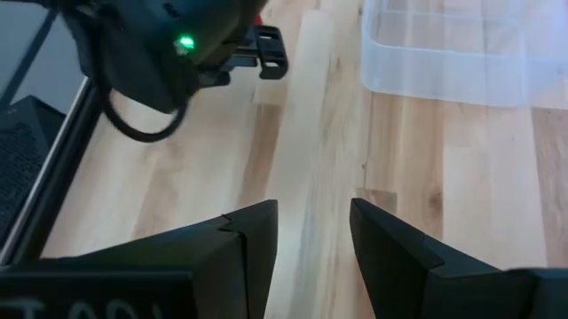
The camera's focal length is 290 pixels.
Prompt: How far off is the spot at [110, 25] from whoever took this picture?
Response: 5.0 in.

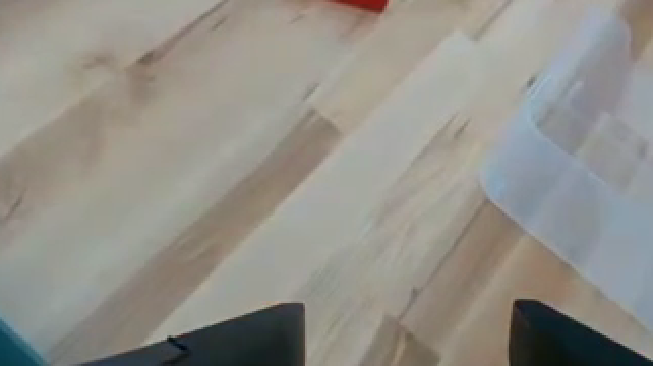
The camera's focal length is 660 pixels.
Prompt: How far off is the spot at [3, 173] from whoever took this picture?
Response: 14.3 in.

